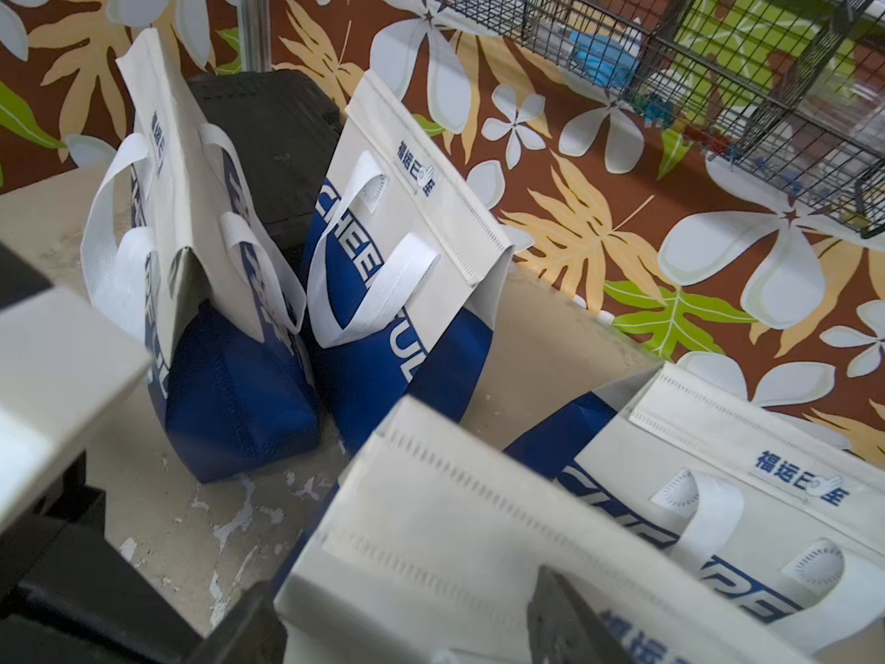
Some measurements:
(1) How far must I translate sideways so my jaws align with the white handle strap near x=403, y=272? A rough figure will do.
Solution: 4 millimeters left.
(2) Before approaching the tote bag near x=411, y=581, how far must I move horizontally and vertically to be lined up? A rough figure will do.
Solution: 0 millimeters right and 6 millimeters up to line up with the tote bag near x=411, y=581.
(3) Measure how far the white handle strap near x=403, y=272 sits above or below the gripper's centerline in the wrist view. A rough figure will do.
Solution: 20 millimeters up in the wrist view.
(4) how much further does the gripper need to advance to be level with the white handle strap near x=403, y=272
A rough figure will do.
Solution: Around 203 millimeters forward.
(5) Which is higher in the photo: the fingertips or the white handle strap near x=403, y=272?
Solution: In the photo, the white handle strap near x=403, y=272 appears higher than the fingertips.
